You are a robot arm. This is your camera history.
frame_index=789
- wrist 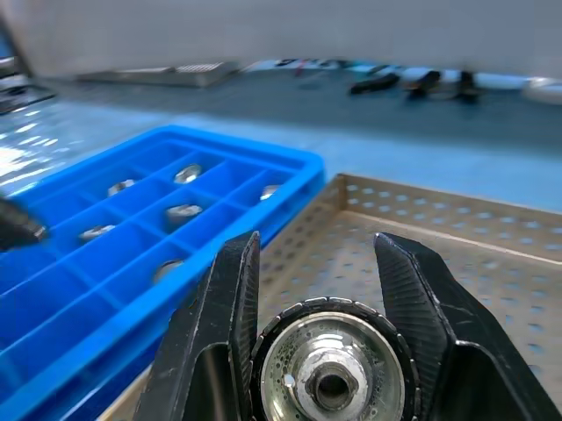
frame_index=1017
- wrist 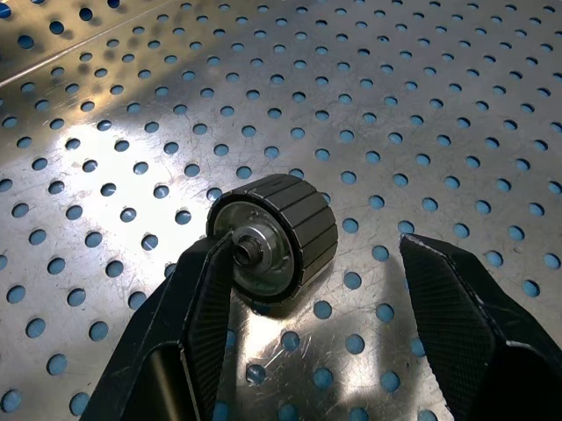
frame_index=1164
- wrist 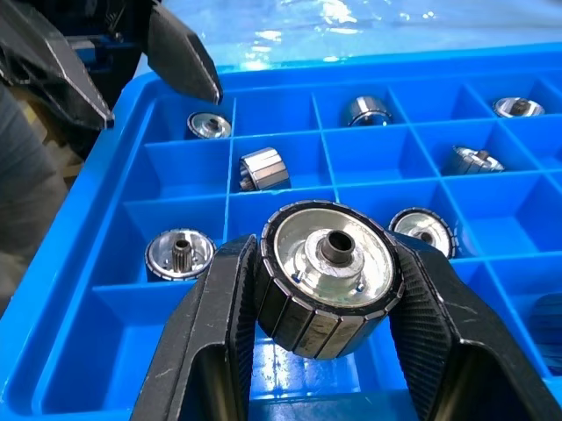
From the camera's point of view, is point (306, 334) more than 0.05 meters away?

Yep

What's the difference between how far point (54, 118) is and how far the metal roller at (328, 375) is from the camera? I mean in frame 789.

Relative to the metal roller at (328, 375), point (54, 118) is further back by 0.750 meters.

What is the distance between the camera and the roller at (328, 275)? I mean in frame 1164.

The roller at (328, 275) is at a depth of 0.076 meters.

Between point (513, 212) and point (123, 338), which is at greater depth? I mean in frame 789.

Of point (513, 212) and point (123, 338), the one with the larger depth is point (513, 212).

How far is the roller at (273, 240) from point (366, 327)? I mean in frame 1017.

The roller at (273, 240) and point (366, 327) sit about 0.046 meters from each other.

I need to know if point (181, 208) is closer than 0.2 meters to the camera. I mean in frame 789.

Nope

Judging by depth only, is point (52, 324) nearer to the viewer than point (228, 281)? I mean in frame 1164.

Nope

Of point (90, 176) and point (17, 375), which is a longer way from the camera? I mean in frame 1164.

Ranking point (90, 176) and point (17, 375) by depth, the farther comes out as point (90, 176).

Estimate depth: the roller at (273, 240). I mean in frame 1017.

The z-distance from the camera to the roller at (273, 240) is 0.098 meters.

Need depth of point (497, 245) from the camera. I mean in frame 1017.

Point (497, 245) sits 0.131 meters from the camera.

